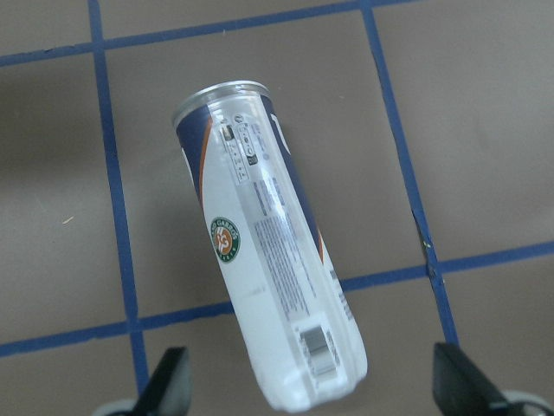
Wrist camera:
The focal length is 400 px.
In this image, the depth of the spot at (286, 173) is roughly 10.5 inches.
Looking through the camera, the spot at (256, 392) is about 11.9 inches away.
Of the spot at (248, 171) and the spot at (131, 167), the one farther from the camera is the spot at (131, 167).
